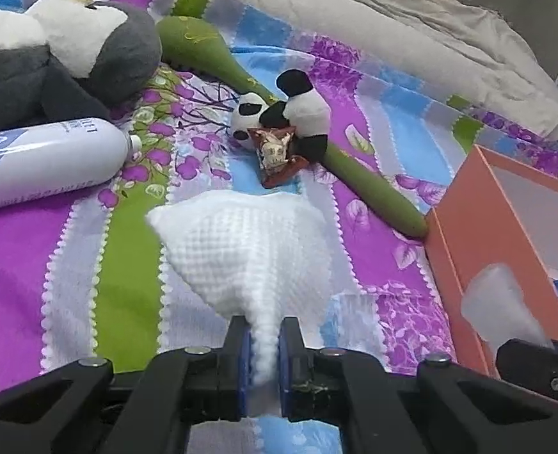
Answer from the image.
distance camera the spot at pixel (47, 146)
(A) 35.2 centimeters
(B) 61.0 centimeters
(A)
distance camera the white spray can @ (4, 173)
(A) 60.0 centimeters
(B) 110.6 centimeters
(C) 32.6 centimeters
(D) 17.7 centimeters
(C)
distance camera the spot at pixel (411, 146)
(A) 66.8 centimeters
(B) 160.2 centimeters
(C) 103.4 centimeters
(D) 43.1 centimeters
(A)
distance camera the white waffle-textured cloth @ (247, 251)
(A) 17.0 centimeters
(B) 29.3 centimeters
(A)
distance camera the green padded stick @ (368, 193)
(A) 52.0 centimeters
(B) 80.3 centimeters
(A)
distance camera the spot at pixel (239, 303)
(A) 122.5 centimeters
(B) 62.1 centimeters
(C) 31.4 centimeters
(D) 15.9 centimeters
(D)
